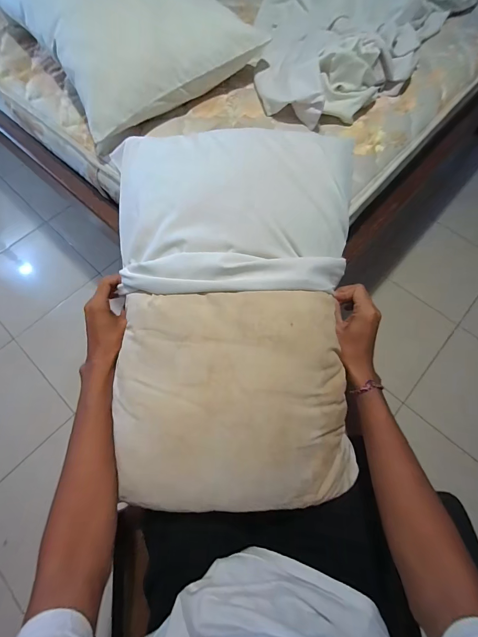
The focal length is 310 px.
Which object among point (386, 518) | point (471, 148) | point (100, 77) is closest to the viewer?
point (386, 518)

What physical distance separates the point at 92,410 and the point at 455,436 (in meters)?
1.348

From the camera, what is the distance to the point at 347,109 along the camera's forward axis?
65.3 centimetres

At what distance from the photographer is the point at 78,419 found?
17.10 inches

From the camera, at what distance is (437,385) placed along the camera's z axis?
127.7 centimetres

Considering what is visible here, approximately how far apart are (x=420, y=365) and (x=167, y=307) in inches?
45.28

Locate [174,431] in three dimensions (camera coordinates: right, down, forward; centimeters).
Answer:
(-8.1, 14.2, 38.4)

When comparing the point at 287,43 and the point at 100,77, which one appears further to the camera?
the point at 287,43

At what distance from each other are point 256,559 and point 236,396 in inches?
9.81

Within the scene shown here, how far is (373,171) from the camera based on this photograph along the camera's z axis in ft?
2.144

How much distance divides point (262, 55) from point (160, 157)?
1.735 feet

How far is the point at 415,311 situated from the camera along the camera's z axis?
122.1cm

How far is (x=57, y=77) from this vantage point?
77.9 cm

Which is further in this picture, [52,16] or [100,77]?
[52,16]

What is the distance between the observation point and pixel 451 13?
827 mm

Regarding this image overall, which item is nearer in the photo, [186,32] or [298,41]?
[186,32]

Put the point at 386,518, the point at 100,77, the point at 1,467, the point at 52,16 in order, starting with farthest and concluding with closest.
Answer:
the point at 1,467, the point at 52,16, the point at 100,77, the point at 386,518

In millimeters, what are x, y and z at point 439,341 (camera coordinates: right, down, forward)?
(762, 88, 1175)

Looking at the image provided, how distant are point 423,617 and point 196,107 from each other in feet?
3.113

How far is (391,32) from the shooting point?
68.6 cm

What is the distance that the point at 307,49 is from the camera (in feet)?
2.365

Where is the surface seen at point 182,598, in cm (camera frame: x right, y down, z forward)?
(-7.4, 36.3, 39.9)

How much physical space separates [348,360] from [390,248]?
1.027 meters
